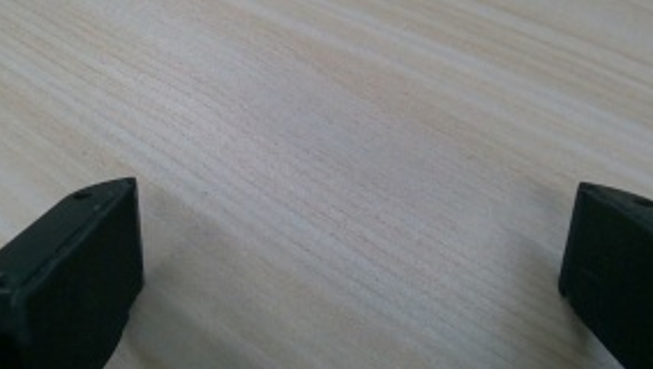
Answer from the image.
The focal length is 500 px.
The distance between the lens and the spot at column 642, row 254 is 7 cm.
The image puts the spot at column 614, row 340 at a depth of 8 cm.
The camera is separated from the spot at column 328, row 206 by 11 cm.
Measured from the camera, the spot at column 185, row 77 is 13 cm away.
